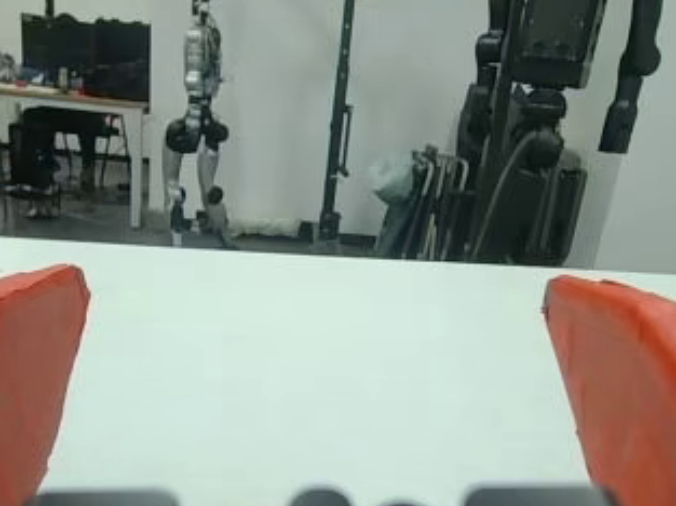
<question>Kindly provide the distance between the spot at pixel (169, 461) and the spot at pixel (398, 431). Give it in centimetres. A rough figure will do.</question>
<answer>12</answer>
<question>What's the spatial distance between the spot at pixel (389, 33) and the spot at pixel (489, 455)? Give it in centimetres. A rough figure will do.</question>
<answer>301</answer>
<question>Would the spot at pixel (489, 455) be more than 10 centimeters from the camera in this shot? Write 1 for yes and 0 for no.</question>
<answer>1</answer>
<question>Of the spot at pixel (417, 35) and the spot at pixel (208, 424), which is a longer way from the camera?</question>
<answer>spot at pixel (417, 35)</answer>
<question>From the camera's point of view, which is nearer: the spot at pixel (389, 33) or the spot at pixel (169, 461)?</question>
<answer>spot at pixel (169, 461)</answer>
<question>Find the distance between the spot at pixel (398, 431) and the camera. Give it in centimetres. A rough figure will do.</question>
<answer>32</answer>
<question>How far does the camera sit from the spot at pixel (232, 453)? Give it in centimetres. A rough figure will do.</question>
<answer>28</answer>
